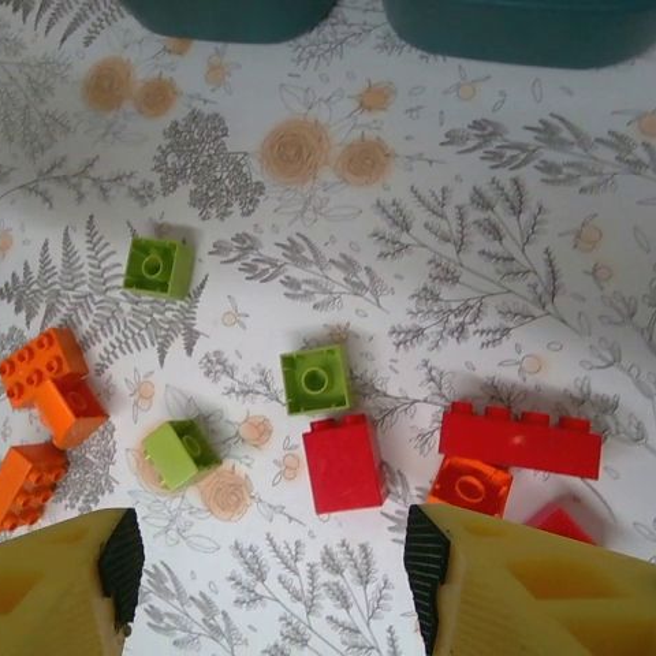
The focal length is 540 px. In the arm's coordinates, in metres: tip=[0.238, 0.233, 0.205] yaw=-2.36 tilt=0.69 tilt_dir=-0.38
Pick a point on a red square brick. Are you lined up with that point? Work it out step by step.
Red square brick: pixel (342, 466)
Spot straight below the gripper: (386, 462)
Offset right in the image ~ -0.019 m
Offset up in the image ~ -0.001 m
Image right, in the arm's axes = (cos(yaw), sin(yaw)) = (cos(-2.36), sin(-2.36)) = (-0.710, -0.704)
Image up, in the arm's axes = (-sin(yaw), cos(yaw)) = (0.704, -0.710)
Move = offset right * image right + offset up * image up = -0.019 * (-0.710, -0.704) + (-0.001) * (0.704, -0.710) = (0.013, 0.014) m
Goal = tip + move = (0.238, 0.233) + (0.013, 0.014) = (0.251, 0.247) m
Length of the move = sqrt(0.013**2 + 0.014**2) = 0.019 m
Lined up (within 0.02 m)? 0.019 < 0.02, so yes
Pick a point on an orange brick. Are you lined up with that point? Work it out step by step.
Orange brick: pixel (469, 484)
Spot straight below the gripper: (386, 462)
Offset right in the image ~ 0.037 m
Offset up in the image ~ -0.010 m
Image right, in the arm's axes = (cos(yaw), sin(yaw)) = (cos(-2.36), sin(-2.36)) = (-0.710, -0.704)
Image up, in the arm's axes = (-sin(yaw), cos(yaw)) = (0.704, -0.710)
Move = offset right * image right + offset up * image up = 0.037 * (-0.710, -0.704) + (-0.010) * (0.704, -0.710) = (-0.033, -0.019) m
Goal = tip + move = (0.238, 0.233) + (-0.033, -0.019) = (0.205, 0.214) m
Length of the move = sqrt((-0.033)**2 + (-0.019)**2) = 0.038 m
Lined up (within 0.02 m)? 0.038 >= 0.02, so no
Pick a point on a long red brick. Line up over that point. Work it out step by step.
Long red brick: pixel (520, 440)
Spot straight below the gripper: (386, 462)
Offset right in the image ~ 0.058 m
Offset up in the image ~ 0.010 m
Image right, in the arm's axes = (cos(yaw), sin(yaw)) = (cos(-2.36), sin(-2.36)) = (-0.710, -0.704)
Image up, in the arm's axes = (-sin(yaw), cos(yaw)) = (0.704, -0.710)
Move = offset right * image right + offset up * image up = 0.058 * (-0.710, -0.704) + 0.010 * (0.704, -0.710) = (-0.034, -0.048) m
Goal = tip + move = (0.238, 0.233) + (-0.034, -0.048) = (0.204, 0.185) m
Length of the move = sqrt((-0.034)**2 + (-0.048)**2) = 0.059 m
Lined up before the move (within 0.02 m)? 0.059 >= 0.02, so no
